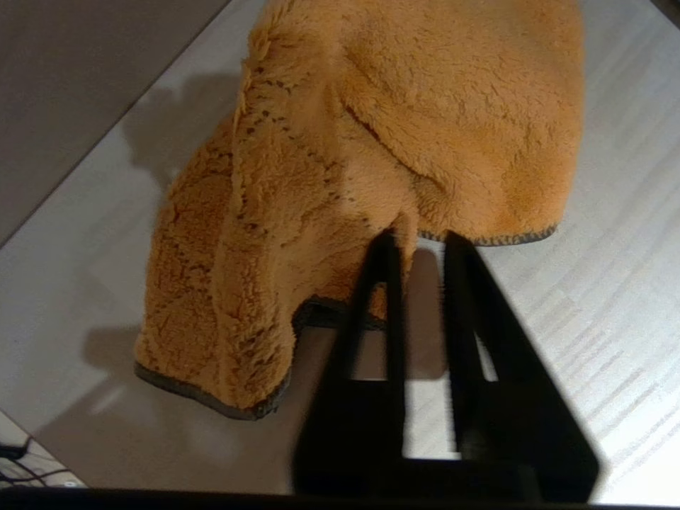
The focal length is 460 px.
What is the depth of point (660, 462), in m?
0.198
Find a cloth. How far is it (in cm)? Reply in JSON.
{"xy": [404, 120], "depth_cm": 14.9}
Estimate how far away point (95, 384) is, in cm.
18.9
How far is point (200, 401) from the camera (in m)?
0.151
